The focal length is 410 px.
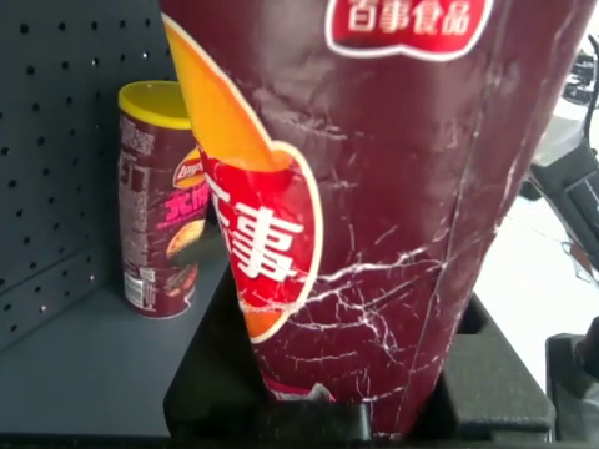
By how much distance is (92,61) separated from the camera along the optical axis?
32.1 cm

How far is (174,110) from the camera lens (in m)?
0.30

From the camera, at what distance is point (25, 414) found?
0.30 meters

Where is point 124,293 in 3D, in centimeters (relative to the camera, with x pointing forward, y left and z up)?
(41.7, 17.4, -6.9)

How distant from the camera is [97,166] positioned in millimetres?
359

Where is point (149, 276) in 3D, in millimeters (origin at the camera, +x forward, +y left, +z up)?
(366, 131, -46)

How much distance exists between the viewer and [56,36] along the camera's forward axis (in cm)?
28.6

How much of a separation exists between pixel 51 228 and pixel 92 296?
0.09m

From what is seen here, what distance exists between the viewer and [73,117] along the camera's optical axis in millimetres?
319

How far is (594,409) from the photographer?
1.627 ft

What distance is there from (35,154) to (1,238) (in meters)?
0.07

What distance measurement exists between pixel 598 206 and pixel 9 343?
1.766 ft

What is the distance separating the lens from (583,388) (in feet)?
1.70

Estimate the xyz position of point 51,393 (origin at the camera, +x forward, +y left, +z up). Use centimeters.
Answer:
(31.8, 19.0, -13.0)

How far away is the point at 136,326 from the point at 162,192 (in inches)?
5.64

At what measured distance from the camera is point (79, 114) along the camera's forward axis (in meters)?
0.32

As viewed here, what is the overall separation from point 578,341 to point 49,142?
26.35 inches

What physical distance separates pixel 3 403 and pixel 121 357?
8.5cm
